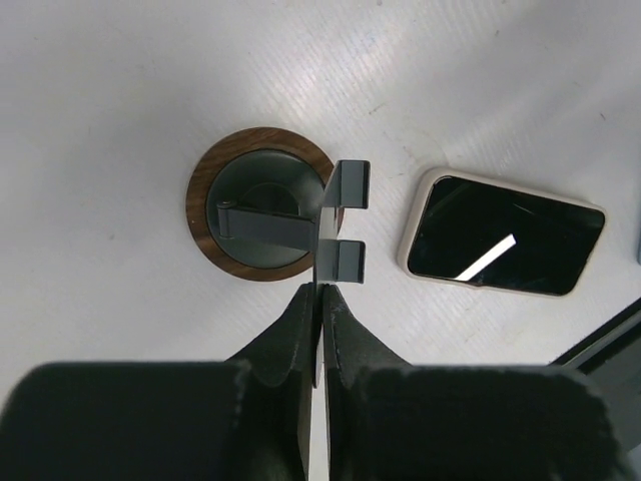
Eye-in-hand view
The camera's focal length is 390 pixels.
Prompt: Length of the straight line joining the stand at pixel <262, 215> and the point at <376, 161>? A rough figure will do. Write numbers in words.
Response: three inches

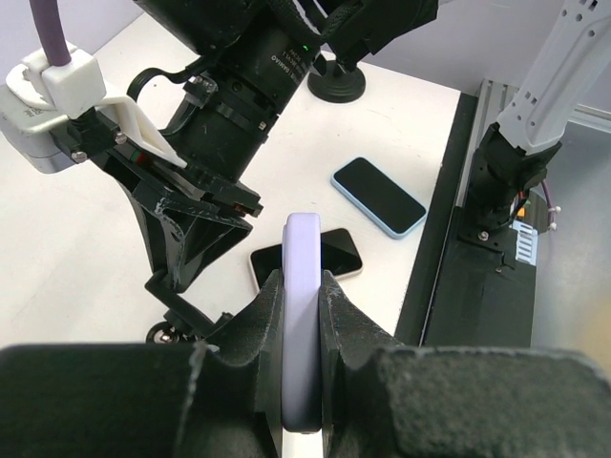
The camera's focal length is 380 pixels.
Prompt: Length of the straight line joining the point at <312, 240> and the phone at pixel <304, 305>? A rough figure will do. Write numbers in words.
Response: one inch

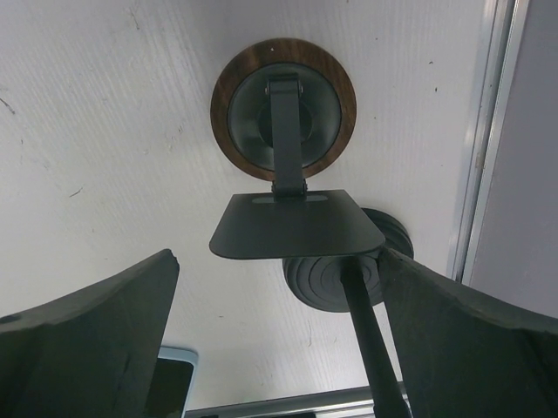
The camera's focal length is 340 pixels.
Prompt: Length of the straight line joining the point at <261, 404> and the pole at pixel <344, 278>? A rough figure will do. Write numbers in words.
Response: eleven inches

